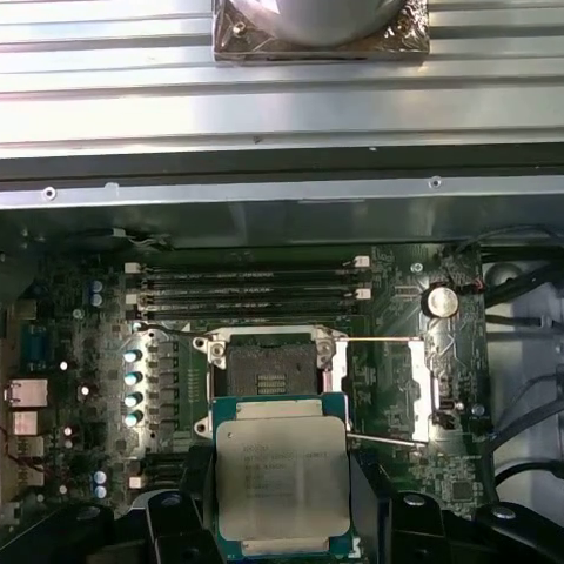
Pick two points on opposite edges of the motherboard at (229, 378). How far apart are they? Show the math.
Actual span ~ 30.2 cm
Endpoints: (13, 377), (488, 380)
Apparent span = sqrt((488 - 13)**2 + (380 - 377)**2) = 475 px
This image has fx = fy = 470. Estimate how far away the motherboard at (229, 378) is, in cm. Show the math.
Depth = focal length * actual span / apparent span = 470 * 30.2 / 475 = 29.9 cm
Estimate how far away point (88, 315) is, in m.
0.31
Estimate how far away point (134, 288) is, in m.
0.30
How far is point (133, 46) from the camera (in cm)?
34.8
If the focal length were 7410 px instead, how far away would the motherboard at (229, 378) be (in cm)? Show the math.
Depth = focal length * actual span / apparent span = 7410 * 30.2 / 475 = 471.1 cm
